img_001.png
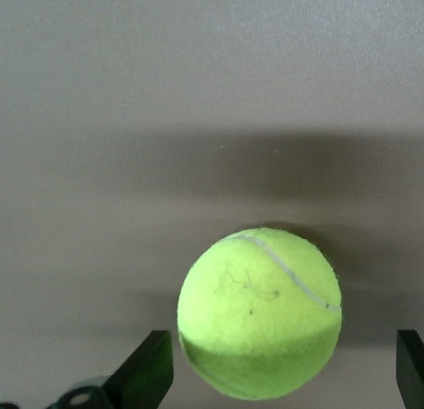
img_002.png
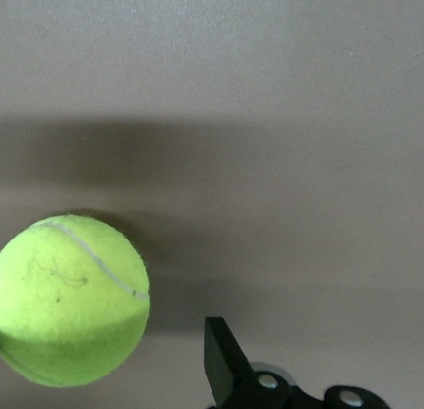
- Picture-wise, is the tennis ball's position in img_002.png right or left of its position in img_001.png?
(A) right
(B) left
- (B)
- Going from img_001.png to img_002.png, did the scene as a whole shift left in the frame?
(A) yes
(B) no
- (A)
